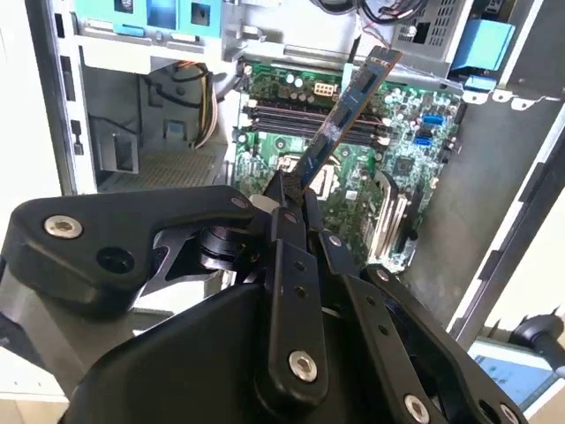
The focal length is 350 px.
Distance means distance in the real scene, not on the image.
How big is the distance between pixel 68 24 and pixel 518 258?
36.0cm

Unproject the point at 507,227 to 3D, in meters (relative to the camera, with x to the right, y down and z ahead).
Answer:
(0.178, 0.013, 0.274)

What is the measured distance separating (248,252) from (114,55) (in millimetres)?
179

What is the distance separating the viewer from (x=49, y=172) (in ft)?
0.80

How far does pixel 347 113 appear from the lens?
0.15 metres

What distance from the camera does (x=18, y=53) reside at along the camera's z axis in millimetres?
205

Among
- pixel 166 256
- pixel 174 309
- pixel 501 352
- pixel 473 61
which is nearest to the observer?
pixel 166 256

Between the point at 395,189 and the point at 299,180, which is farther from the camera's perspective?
the point at 395,189

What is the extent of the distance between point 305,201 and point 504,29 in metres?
0.18

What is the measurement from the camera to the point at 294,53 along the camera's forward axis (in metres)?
0.36

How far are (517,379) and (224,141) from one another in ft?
1.99

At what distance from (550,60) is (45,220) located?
0.33 m

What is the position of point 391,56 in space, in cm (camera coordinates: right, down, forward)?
(4.3, -6.0, 13.4)

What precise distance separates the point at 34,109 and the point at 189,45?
0.353 feet

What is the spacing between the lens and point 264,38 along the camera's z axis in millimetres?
354

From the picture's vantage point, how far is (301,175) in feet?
0.52

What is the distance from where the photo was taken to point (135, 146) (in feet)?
0.82

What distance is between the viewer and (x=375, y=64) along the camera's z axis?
141 mm

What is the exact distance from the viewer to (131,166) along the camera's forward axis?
0.847 ft

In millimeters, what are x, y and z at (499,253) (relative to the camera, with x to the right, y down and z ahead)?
(179, 34, 284)

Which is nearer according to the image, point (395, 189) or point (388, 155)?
point (395, 189)

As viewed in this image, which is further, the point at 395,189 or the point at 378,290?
the point at 395,189

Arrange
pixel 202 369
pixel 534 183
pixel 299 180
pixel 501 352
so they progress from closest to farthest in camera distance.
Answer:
pixel 202 369, pixel 299 180, pixel 534 183, pixel 501 352
